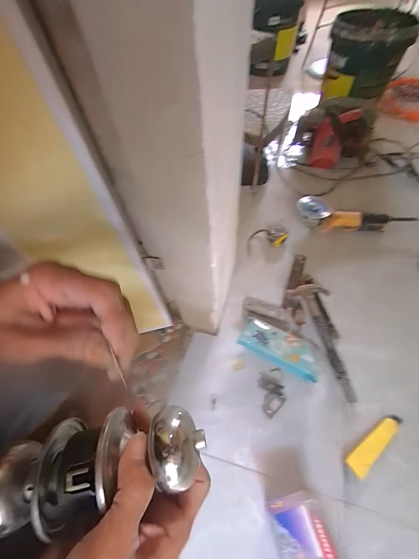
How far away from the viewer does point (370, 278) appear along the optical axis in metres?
0.713

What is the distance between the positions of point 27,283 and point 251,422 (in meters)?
0.517

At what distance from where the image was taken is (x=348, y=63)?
99.7cm

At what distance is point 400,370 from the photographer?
0.567 meters

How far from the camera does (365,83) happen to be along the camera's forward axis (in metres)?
1.046

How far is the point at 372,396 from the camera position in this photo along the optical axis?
53.6 centimetres

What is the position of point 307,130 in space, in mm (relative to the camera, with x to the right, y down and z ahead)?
(415, -632, 1029)

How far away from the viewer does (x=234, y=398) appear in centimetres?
54.8

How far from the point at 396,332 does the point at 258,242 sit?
447 mm

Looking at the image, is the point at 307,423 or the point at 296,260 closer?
the point at 307,423

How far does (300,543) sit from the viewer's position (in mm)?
373

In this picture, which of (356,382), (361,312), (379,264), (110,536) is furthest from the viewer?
(379,264)

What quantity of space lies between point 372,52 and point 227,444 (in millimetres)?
1428

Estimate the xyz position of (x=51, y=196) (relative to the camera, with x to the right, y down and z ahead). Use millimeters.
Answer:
(-166, -87, 256)

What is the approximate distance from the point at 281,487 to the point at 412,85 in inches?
77.36

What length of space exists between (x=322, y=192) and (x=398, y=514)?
2.957ft

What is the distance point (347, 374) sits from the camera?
543 mm

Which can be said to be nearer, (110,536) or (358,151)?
(110,536)

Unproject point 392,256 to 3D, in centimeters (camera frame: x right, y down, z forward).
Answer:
(56.0, -7.0, 74.1)

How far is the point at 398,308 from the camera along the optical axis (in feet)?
2.146

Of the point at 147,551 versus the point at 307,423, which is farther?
the point at 307,423

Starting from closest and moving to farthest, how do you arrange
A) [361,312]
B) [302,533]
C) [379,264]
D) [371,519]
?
1. [302,533]
2. [371,519]
3. [361,312]
4. [379,264]

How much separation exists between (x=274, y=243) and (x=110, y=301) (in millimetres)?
672
